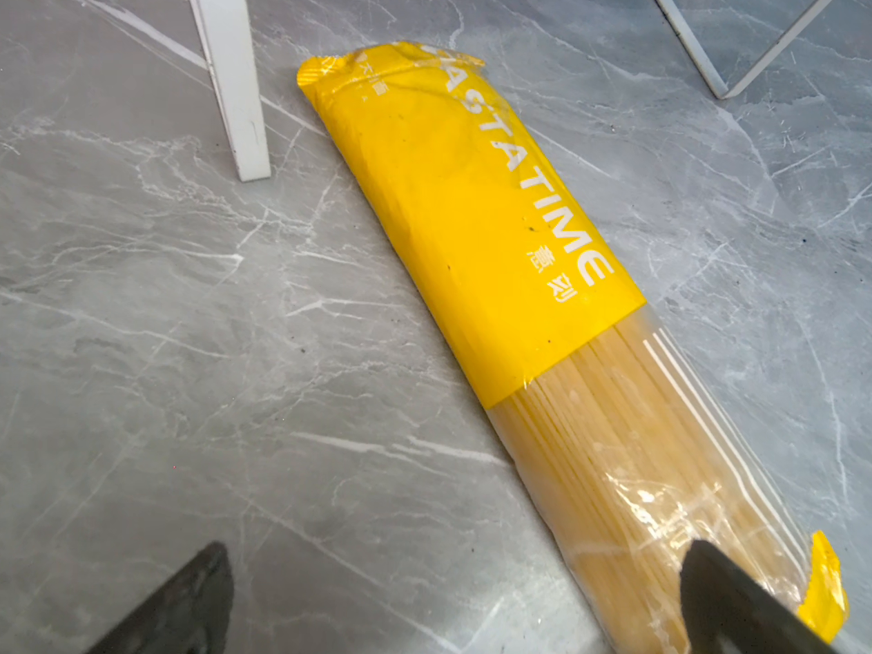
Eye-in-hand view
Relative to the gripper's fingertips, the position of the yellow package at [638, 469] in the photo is higher.
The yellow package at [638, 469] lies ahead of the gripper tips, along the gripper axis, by 55 mm.
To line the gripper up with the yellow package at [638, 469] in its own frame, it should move 59 mm right and 30 mm down.
